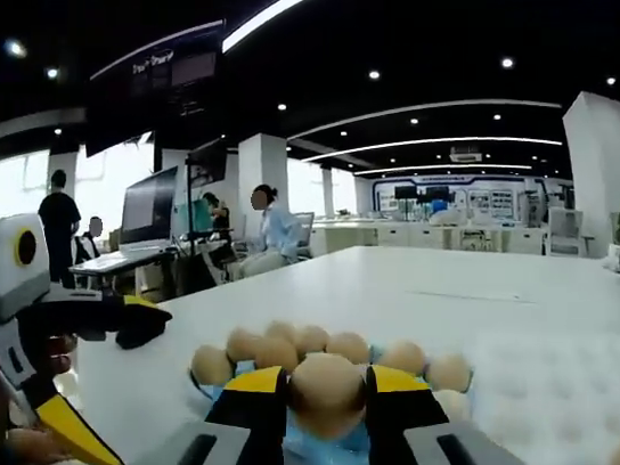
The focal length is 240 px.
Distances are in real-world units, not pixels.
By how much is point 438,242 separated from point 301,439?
2.708 meters

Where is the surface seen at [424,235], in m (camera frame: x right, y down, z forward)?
(1.288, 0.013, 2.504)

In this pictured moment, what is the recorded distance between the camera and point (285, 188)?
4.956m

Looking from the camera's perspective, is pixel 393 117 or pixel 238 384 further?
pixel 393 117

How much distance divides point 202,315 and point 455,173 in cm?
678.4

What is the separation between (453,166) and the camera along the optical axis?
5.438 m

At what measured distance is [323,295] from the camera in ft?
1.659

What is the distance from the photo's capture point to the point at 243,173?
184.49 inches

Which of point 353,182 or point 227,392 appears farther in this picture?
point 353,182

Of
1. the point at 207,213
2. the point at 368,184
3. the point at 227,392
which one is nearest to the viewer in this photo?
the point at 227,392

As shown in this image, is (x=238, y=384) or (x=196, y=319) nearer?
(x=238, y=384)

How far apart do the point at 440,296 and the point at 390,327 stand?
0.580ft

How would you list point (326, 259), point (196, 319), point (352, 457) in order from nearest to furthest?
1. point (352, 457)
2. point (196, 319)
3. point (326, 259)

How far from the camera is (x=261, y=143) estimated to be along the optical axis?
14.301 feet

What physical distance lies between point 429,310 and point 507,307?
0.544 ft

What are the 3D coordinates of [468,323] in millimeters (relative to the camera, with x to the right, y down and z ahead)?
(249, 138, 298)

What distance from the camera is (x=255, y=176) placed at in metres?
4.461

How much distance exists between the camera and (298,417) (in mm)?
87

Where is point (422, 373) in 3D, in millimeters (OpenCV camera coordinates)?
(95, 118, 162)

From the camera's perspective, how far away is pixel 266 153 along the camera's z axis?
4456 millimetres

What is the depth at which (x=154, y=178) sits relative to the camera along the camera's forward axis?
68.0 cm

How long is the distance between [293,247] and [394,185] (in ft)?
14.415

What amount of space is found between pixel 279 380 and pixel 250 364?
0.440ft
